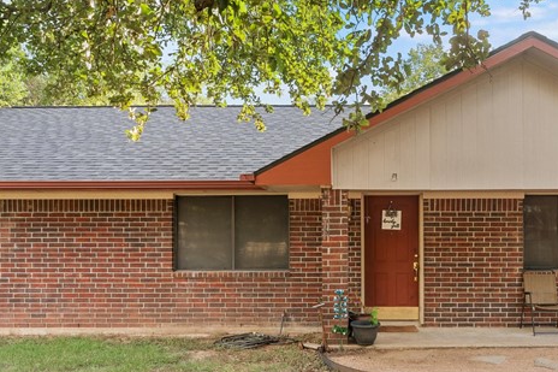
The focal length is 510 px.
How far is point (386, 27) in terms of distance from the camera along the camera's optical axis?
5.14 metres

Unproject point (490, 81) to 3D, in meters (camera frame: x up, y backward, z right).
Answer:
(1.40, -6.74, 2.90)

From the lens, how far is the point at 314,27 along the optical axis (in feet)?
21.6

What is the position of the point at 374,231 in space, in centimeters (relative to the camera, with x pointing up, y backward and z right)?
(-83, -881, 174)

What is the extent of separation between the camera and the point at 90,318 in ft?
31.4

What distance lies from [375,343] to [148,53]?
477 cm

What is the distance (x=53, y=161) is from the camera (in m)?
10.1

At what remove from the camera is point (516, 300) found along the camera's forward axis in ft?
26.7

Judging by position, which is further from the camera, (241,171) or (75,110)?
(75,110)

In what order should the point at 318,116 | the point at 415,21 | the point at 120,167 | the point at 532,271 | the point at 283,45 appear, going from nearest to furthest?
the point at 415,21 → the point at 283,45 → the point at 532,271 → the point at 120,167 → the point at 318,116

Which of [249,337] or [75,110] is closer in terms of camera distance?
[249,337]

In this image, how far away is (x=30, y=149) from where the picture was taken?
10.8 meters

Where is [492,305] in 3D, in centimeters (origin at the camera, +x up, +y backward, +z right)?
(-206, -821, 372)

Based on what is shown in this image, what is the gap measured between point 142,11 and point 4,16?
125 centimetres

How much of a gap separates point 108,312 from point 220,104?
176 inches

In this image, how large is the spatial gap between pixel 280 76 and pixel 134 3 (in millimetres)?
2238

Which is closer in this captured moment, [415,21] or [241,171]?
[415,21]

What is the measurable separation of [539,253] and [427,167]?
10.6 feet

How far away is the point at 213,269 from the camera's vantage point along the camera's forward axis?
9.41 m

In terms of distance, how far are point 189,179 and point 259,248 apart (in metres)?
1.70

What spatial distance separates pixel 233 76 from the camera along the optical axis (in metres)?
7.16

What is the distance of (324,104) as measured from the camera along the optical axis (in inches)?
268

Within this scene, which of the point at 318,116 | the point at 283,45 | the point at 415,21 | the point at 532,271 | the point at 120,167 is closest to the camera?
the point at 415,21
